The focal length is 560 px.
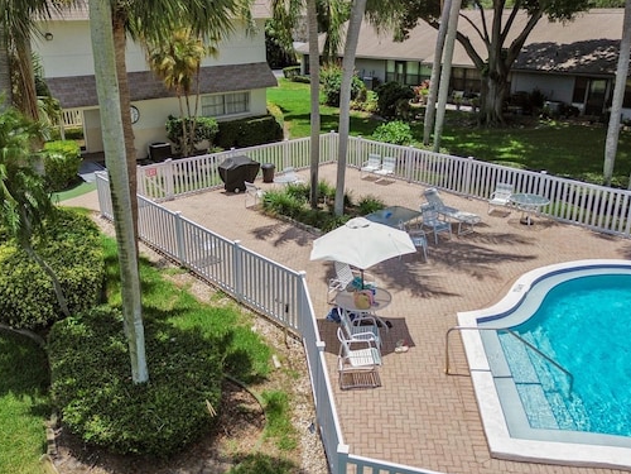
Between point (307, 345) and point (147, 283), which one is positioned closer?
point (307, 345)

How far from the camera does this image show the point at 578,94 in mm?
32556

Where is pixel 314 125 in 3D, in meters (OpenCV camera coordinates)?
(-0.02, -3.08, 15.47)

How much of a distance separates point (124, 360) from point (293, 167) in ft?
42.1

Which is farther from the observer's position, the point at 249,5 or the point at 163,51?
the point at 163,51

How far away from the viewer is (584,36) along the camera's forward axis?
33.2m

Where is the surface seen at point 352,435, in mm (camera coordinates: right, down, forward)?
(504, 2687, 7702)

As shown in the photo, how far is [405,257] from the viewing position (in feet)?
44.4

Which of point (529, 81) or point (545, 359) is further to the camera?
point (529, 81)

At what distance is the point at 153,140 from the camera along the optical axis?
76.2 ft

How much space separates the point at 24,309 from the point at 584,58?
101 feet

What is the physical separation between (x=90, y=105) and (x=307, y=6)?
9.94 m

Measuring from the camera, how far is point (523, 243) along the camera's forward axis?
46.8ft

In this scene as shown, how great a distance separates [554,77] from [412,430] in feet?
102

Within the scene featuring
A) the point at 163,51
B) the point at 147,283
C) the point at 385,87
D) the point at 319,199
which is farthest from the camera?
the point at 385,87

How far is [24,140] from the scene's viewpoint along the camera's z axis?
876 cm

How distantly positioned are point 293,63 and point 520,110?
32.7 m

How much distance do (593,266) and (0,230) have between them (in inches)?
516

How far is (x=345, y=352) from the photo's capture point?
9.50 metres

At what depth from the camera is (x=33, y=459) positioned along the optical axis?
7446 mm

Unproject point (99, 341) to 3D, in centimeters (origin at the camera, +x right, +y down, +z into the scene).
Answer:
(-349, 169, 904)

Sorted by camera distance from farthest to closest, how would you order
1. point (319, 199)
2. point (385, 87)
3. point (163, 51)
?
1. point (385, 87)
2. point (163, 51)
3. point (319, 199)

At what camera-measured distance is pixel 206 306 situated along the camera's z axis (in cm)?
1142
